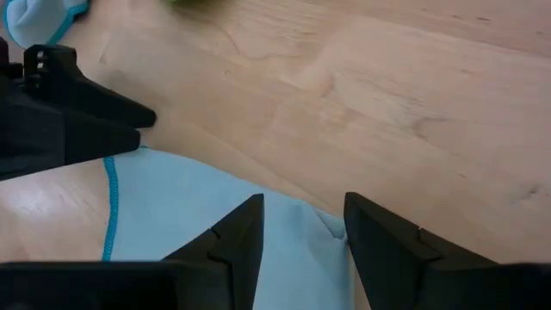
In terms of distance from the camera, does the surface at (108, 179) exceed the surface at (390, 28)? (Y/N) Y
What's the depth to the surface at (244, 140) (centimeters)? Digits only. 16.9
What's the range from the camera to the surface at (71, 43) (centimeters)? Digits only. 28.9
Range to the surface at (46, 52) (centimeters)? Digits only. 20.7
How far away does the surface at (464, 210) sit from the point where this was shot (centimeters)? Digits only. 11.3
I want to know how far the surface at (275, 215) is from the camera. (in centimeters) Digits only. 15.1
